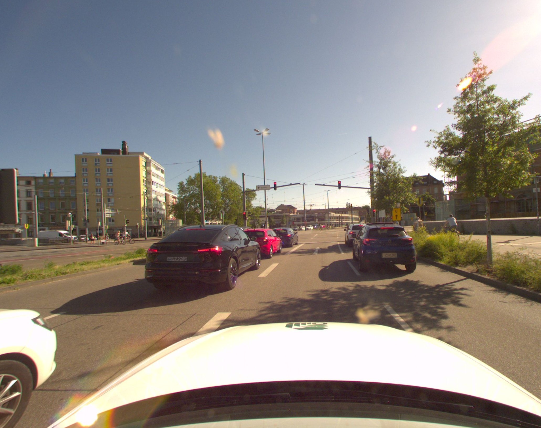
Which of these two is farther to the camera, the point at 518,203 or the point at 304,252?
the point at 518,203

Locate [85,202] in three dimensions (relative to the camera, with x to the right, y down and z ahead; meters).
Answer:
(-48.77, -2.75, 75.91)

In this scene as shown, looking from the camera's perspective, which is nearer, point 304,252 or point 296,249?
point 304,252

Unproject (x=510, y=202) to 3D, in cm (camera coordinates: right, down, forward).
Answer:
(3400, -169, 3209)

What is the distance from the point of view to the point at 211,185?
80153mm

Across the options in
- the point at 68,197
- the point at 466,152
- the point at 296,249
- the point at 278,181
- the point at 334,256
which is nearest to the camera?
the point at 466,152

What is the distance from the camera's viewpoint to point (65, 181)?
75951mm

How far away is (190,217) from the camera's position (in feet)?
268

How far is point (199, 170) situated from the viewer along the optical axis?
22.3m

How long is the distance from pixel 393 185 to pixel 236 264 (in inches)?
596

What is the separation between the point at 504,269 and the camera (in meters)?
5.35

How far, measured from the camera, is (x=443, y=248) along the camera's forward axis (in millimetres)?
9333

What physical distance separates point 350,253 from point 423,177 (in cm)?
893

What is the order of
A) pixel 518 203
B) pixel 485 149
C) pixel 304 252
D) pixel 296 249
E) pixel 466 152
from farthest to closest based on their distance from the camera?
1. pixel 518 203
2. pixel 296 249
3. pixel 304 252
4. pixel 466 152
5. pixel 485 149

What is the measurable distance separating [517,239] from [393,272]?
13.6 m

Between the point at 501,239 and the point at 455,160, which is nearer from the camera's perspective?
the point at 455,160

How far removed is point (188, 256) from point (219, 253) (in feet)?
2.06

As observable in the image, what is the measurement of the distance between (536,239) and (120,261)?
894 inches

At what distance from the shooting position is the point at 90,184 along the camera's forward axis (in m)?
76.0

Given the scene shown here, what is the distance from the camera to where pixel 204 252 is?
19.0ft

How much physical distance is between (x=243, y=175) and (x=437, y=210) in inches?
1131

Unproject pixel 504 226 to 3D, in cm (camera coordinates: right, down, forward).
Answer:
(1964, 99, 1900)

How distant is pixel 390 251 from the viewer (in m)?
7.46
